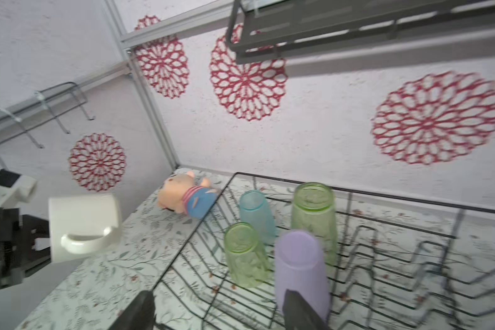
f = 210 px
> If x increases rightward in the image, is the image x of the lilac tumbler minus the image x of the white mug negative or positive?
Positive
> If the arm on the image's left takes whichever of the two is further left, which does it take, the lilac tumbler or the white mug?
The white mug
